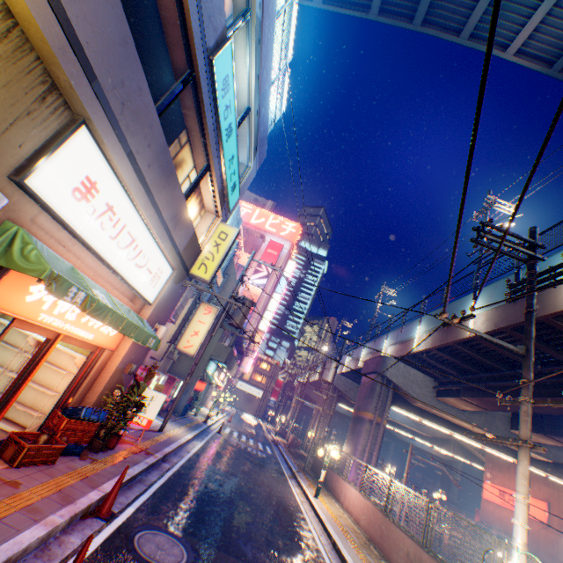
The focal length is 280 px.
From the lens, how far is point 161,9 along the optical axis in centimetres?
542

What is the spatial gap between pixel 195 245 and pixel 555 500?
32976 millimetres

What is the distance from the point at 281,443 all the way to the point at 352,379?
36.9ft

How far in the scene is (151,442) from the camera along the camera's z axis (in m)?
10.4

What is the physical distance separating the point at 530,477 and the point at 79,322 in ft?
117

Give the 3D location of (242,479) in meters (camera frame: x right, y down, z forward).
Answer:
(-1.62, 8.23, 11.68)

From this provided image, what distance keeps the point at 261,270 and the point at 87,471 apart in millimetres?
40516

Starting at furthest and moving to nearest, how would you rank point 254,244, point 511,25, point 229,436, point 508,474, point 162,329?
point 254,244 > point 508,474 > point 229,436 > point 511,25 > point 162,329

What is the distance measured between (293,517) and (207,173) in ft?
39.7

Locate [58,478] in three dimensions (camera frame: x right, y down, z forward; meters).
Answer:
(-4.37, 3.86, 5.52)

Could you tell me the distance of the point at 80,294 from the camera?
449 cm

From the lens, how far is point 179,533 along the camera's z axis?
595cm

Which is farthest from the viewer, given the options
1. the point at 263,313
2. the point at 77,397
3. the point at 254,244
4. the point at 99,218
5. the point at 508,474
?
the point at 254,244

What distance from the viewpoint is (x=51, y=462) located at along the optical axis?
5.90 meters

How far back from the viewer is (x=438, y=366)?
18.4 m

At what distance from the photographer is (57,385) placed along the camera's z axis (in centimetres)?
696

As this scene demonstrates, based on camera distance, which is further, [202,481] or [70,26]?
[202,481]

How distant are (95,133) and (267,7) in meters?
6.80

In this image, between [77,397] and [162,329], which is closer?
[77,397]

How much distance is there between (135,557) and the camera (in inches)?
186

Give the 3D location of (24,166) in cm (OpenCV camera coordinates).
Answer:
(-352, -157, 385)

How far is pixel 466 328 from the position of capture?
265 inches

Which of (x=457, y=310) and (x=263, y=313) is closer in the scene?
(x=457, y=310)
